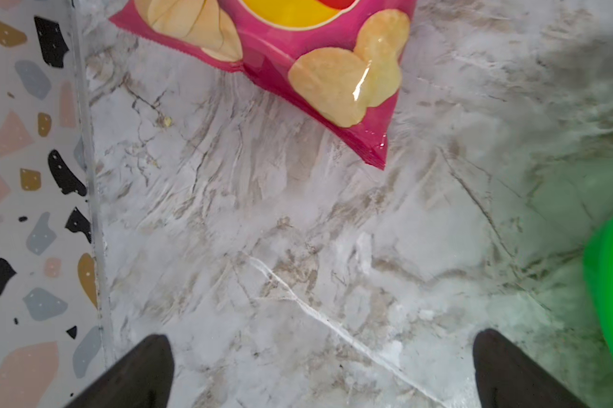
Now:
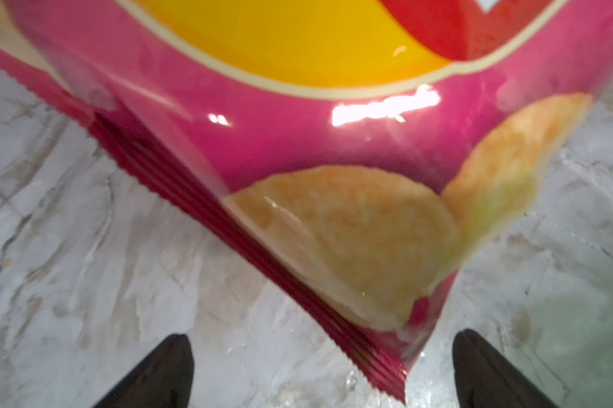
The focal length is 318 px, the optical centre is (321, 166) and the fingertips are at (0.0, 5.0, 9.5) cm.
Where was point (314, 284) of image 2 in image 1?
[320, 106]
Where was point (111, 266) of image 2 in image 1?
[245, 166]
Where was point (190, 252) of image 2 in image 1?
[279, 150]
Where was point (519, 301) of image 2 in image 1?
[449, 133]
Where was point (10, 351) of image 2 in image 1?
[204, 218]
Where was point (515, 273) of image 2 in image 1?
[443, 119]
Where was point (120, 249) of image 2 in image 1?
[247, 157]
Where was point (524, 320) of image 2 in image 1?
[454, 143]
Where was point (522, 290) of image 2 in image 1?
[449, 127]
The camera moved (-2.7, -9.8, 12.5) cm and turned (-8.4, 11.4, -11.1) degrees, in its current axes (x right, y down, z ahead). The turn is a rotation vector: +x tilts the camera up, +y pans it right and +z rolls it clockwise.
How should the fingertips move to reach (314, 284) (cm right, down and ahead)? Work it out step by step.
In image 1: (320, 106)
Lens distortion: small, but non-square pixels can throw off triangulation
Depth by eye ≈ 7.0 cm
Right of the camera ≈ -0.1 cm
Down from the camera ≈ 2.4 cm
Offset = (right, down, depth) - fingertips = (-0.1, 2.4, 7.0) - (0.0, 5.0, 9.5) = (-0.1, -2.6, -2.5) cm
Would closing now pinch that exact spot? no
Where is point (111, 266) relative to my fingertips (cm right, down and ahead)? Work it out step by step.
In image 1: (245, 166)
Lens distortion: small
Without the rotation = (245, 166) rotated by (8.4, -11.4, 11.1) degrees = (179, 95)
Disparity in y = 95 - 266 = -171 px
Pixels from centre = 95 - 166 = -71 px
Depth = (focal length × move down - pixels from centre × move ahead) / disparity = (318 × (-9.8) - (-71) × 12.5) / (-171) = (-3116.4 - (-887.5)) / (-171) = -2228.9 / (-171) = 13.0 cm
Right of the camera ≈ -8.6 cm
Down from the camera ≈ 3.8 cm
Offset = (right, down, depth) - fingertips = (-8.6, 3.8, 13.0) - (0.0, 5.0, 9.5) = (-8.6, -1.2, 3.5) cm
Would closing now pinch that exact spot? no
